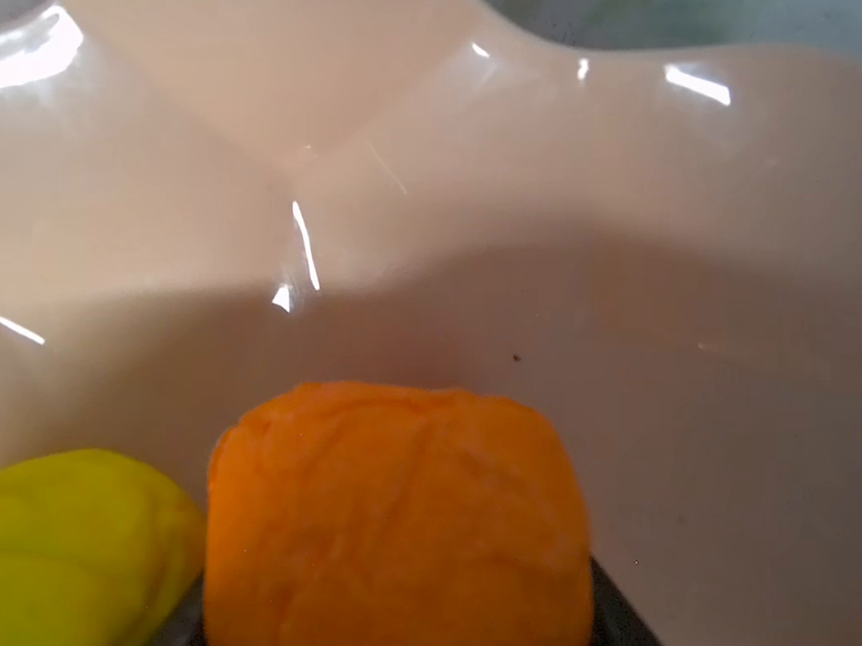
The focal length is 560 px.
fingertip approach offset of the peach bowl at (272, 86) (inches) = 2
lateral correction for the peach bowl at (272, 86) (inches) = left 1
